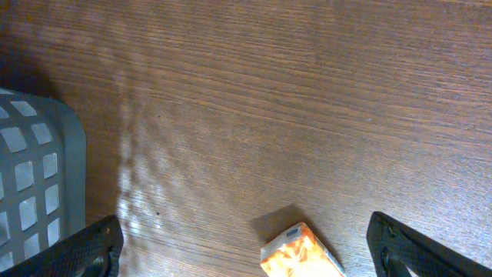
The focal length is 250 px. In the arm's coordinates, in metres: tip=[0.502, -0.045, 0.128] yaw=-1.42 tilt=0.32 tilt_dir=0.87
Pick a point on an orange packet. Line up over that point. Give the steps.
Orange packet: pixel (296, 256)
Going straight down, the gripper lands at: (277, 145)
Error right in the picture ≈ 0.022 m
Error up in the picture ≈ -0.094 m
Picture right, in the arm's axes = (cos(yaw), sin(yaw)) = (cos(-1.42), sin(-1.42)) = (0.150, -0.989)
Picture up, in the arm's axes = (-sin(yaw), cos(yaw)) = (0.989, 0.150)
Move = error right × picture right + error up × picture up = 0.022 × (0.150, -0.989) + (-0.094) × (0.989, 0.150) = (-0.090, -0.036) m
Goal = tip + move = (0.502, -0.045) + (-0.090, -0.036) = (0.412, -0.081) m
Distance to move = √((-0.090)² + (-0.036)²) = 0.097 m
Lined up before the move (within 0.02 m)? 0.097 ≥ 0.02, so no
